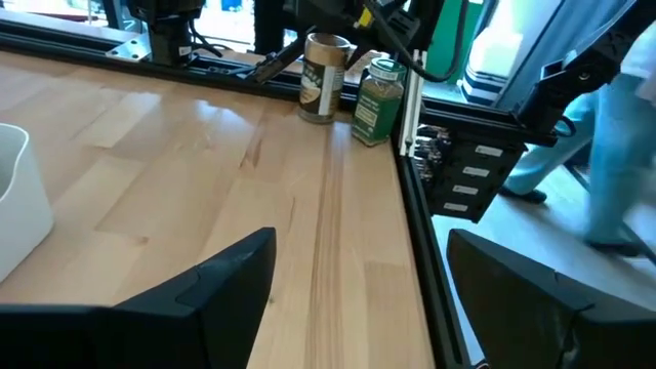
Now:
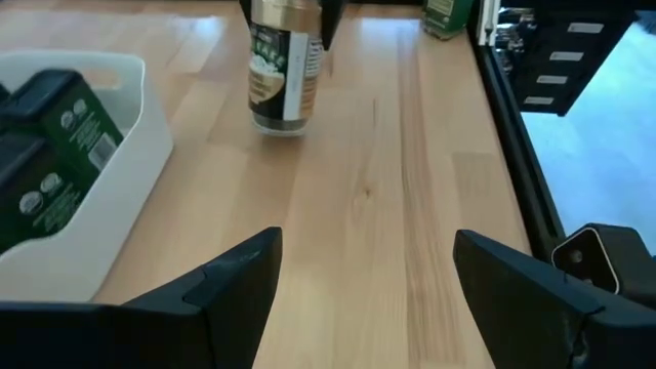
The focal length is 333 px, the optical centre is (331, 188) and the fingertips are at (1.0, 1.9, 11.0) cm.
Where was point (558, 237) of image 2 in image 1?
[463, 364]
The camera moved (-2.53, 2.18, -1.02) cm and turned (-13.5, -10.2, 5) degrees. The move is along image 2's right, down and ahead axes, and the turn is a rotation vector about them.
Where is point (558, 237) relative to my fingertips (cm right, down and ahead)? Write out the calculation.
In image 1: (463, 364)
Lens distortion: small
Corrected for the turn = (463, 364) rotated by (13.5, 10.2, -5) degrees = (534, 270)
Disparity in y = 270 - 237 = 33 px
Pixels from centre = 270 - 188 = 82 px
Depth = (focal length · move down - pixels from centre · move ahead) / disparity = (333 · 2.18 - 82 · (-1.02)) / 33 = (725.94 - (-83.64)) / 33 = 809.58 / 33 = 24.5 cm
Right of the camera ≈ 16.9 cm
Down from the camera ≈ 3.7 cm
From the fingertips = (right, down, depth) - fingertips = (16.9, 3.7, 24.5) - (1.0, 1.9, 11.0) = (15.9, 1.8, 13.5) cm
Would the fingertips close on that exact spot? no
